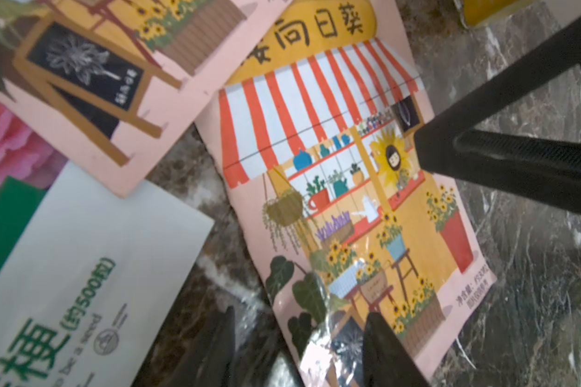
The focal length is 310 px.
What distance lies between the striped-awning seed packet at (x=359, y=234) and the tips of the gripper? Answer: That's about 43 mm.
